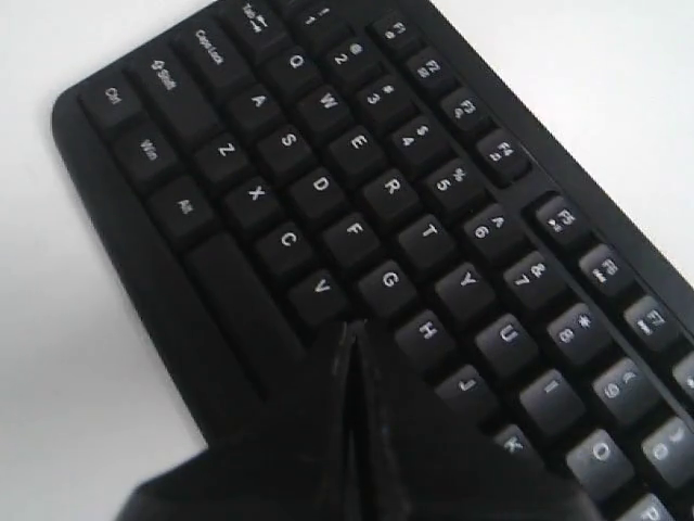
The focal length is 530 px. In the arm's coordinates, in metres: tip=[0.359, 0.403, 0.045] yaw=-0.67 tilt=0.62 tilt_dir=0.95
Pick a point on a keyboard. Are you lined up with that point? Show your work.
Keyboard: at (290, 167)
Where the gripper would land if lowered straight down: (352, 386)
Error right in the image ≈ -0.020 m
Error up in the image ≈ 0.069 m
Image right, in the arm's axes = (cos(yaw), sin(yaw)) = (cos(-0.67), sin(-0.67)) = (0.784, -0.621)
Image up, in the arm's axes = (-sin(yaw), cos(yaw)) = (0.621, 0.784)
Move = error right * image right + error up * image up = -0.020 * (0.784, -0.621) + 0.069 * (0.621, 0.784) = (0.027, 0.067) m
New position = tip + move = (0.359, 0.403) + (0.027, 0.067) = (0.386, 0.470) m
Distance to move = sqrt(0.027^2 + 0.067^2) = 0.072 m
Lined up (within 0.02 m)? 0.072 >= 0.02, so no
